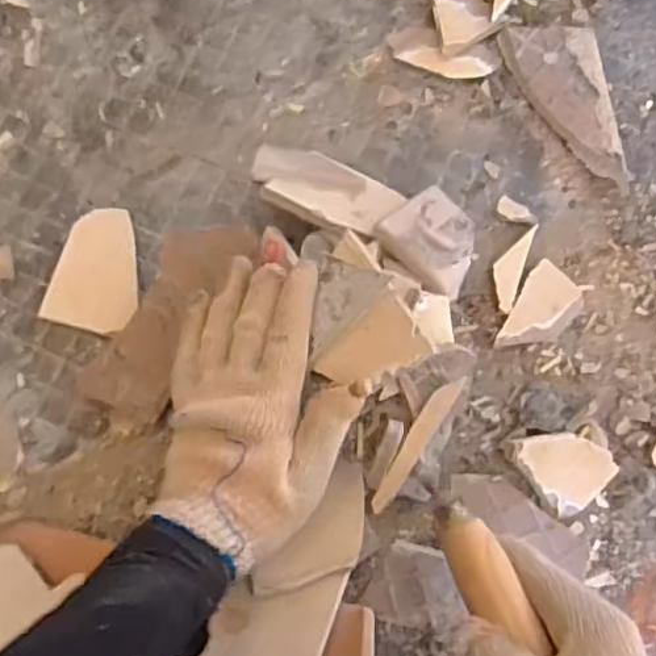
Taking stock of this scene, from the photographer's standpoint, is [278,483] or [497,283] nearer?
[278,483]

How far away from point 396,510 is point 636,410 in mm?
192

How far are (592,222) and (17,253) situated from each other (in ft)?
1.451

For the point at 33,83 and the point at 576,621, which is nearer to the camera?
the point at 576,621

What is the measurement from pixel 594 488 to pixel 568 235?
7.54 inches

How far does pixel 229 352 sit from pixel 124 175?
0.675ft

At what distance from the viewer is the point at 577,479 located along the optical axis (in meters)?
0.519

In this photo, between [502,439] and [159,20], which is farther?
[159,20]

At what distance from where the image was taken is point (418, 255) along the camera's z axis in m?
0.483

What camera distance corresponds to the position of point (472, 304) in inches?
22.00

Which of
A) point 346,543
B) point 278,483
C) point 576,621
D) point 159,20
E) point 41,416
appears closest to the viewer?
point 576,621

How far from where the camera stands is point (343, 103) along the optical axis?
1.931ft

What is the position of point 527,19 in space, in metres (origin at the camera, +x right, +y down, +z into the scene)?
(0.166, -0.257, 0.594)

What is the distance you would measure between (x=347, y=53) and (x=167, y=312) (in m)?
0.259

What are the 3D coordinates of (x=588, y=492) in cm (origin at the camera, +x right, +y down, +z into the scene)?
(18.5, 11.7, 52.0)

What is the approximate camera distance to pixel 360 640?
493mm

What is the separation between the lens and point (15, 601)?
1.609 feet

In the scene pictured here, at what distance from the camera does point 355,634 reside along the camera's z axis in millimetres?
496

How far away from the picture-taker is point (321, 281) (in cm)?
44.6

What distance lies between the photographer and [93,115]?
592 millimetres

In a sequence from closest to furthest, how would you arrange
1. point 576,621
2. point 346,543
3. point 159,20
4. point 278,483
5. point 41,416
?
1. point 576,621
2. point 278,483
3. point 346,543
4. point 41,416
5. point 159,20

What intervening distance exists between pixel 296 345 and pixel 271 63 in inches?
10.78

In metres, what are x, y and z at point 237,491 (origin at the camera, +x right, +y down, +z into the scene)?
(-0.051, 0.092, 0.426)
